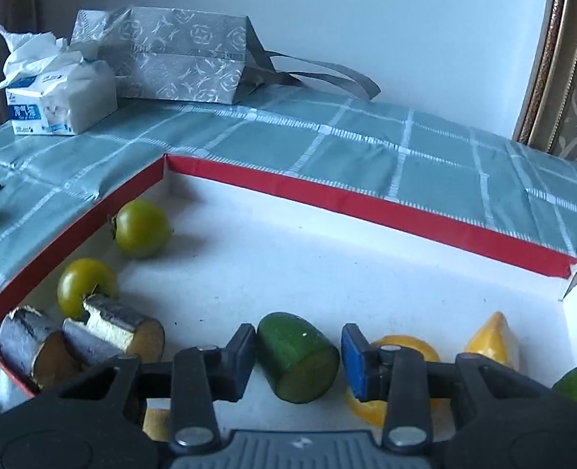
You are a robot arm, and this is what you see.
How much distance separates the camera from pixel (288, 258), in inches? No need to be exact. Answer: 9 inches
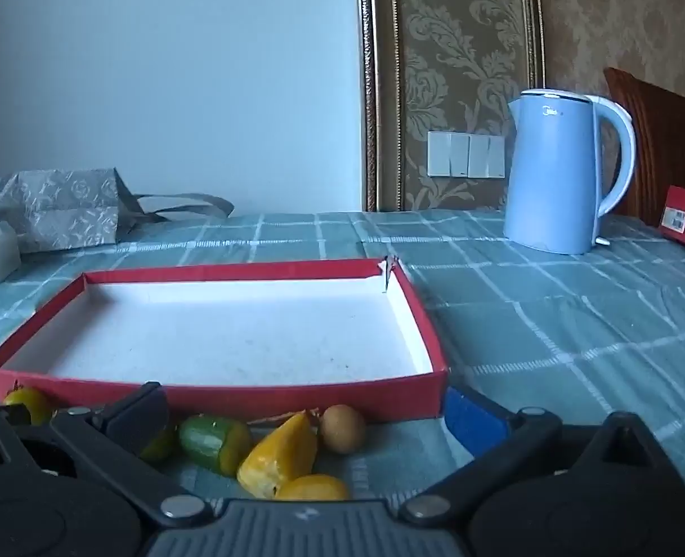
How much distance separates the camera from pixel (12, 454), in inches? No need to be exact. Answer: 2 inches
